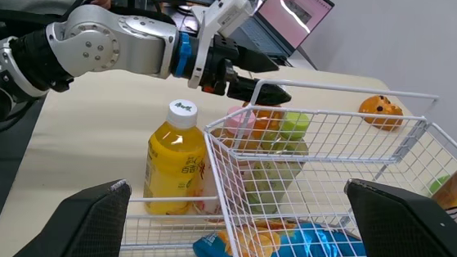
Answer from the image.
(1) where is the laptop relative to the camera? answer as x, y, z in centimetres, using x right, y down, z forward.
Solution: (23.8, -47.0, 99.4)
